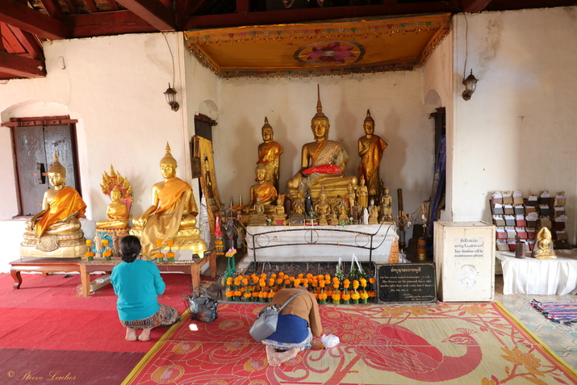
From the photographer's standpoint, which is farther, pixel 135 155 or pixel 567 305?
pixel 135 155

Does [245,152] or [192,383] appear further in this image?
[245,152]

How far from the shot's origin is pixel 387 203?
6016 mm

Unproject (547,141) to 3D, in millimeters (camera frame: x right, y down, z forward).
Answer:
(3676, -721, 5008)

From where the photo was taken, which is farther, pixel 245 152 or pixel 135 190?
pixel 245 152

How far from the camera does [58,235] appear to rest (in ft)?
17.2

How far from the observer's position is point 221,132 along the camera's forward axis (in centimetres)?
756

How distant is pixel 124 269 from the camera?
3.26 metres

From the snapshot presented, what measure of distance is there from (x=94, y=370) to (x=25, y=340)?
116 centimetres

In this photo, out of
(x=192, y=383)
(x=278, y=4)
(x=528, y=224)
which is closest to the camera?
(x=192, y=383)

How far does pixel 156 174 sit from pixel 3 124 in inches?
115

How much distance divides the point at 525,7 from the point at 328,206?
3974mm

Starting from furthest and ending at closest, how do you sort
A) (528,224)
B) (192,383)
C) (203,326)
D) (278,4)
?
1. (278,4)
2. (528,224)
3. (203,326)
4. (192,383)

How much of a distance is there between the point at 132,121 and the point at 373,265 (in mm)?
4390

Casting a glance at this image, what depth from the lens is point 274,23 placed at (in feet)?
17.2

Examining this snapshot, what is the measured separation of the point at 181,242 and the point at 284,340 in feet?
8.52

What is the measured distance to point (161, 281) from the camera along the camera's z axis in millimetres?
3512

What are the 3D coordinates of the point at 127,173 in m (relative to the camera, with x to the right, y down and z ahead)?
(-2.61, -0.31, 5.73)

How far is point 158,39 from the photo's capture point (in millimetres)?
5453

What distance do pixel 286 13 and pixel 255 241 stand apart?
138 inches

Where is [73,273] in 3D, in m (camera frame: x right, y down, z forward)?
(-3.49, 1.31, 5.71)

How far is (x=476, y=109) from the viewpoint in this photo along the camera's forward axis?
505 cm

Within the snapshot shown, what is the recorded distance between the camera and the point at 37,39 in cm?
564
